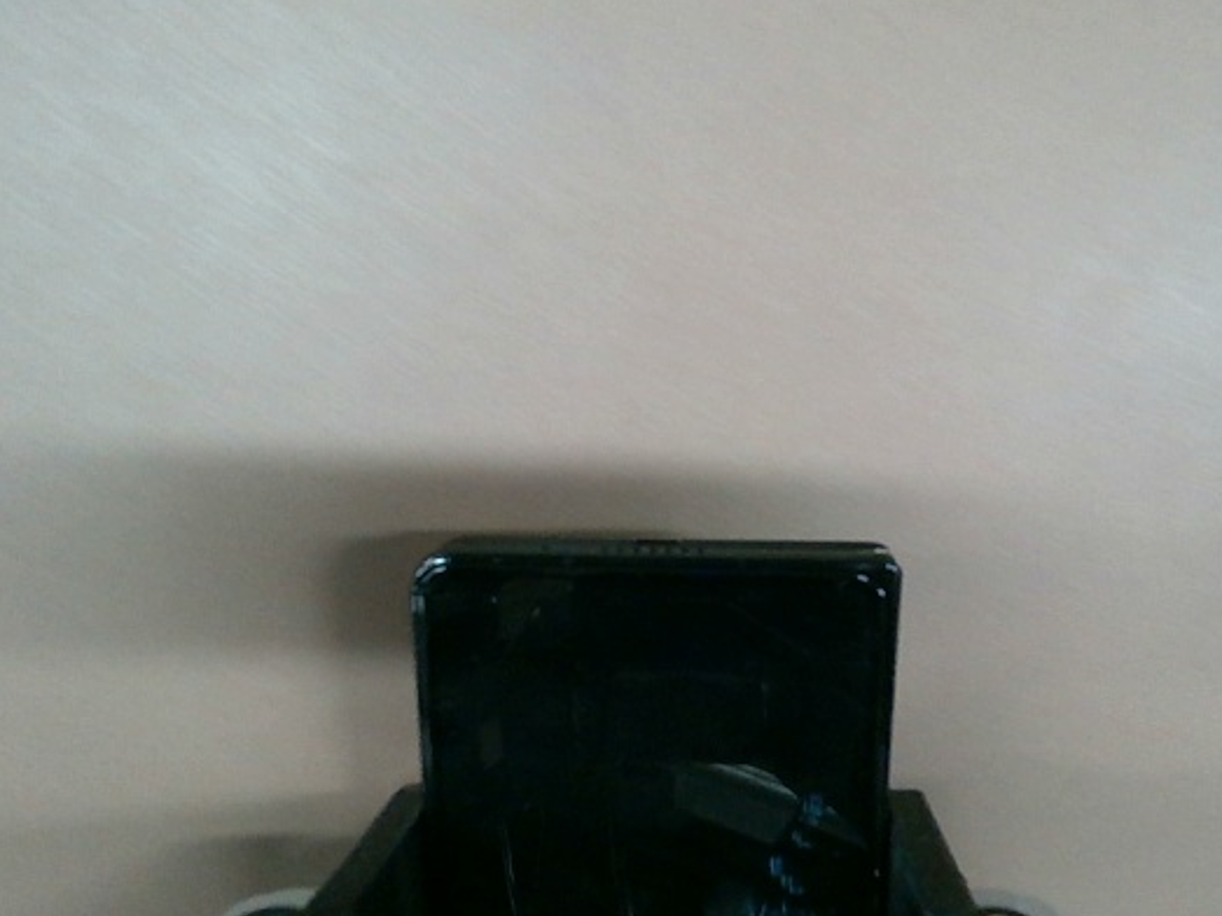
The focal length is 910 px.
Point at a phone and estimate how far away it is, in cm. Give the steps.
Pixel: (657, 713)
Edge pixels: (426, 786), (886, 786)
Apparent span = 886 - 426 = 460 px
Physical span ~ 6.8 cm
Depth = focal length * physical span / apparent span = 910 * 6.8 / 460 = 13.5 cm
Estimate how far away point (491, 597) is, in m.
0.13
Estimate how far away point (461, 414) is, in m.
0.15
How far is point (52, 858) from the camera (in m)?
0.14
